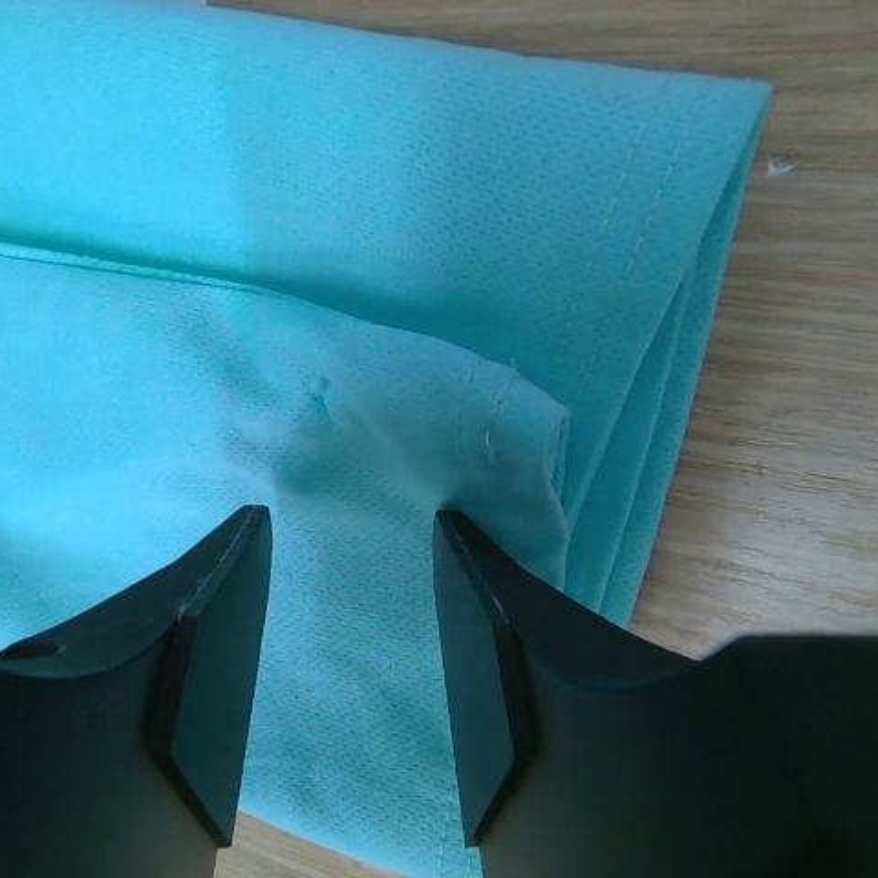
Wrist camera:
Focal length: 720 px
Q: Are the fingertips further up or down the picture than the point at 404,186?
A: down
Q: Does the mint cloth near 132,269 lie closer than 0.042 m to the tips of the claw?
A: no
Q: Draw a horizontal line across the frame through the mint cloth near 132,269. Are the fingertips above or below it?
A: below
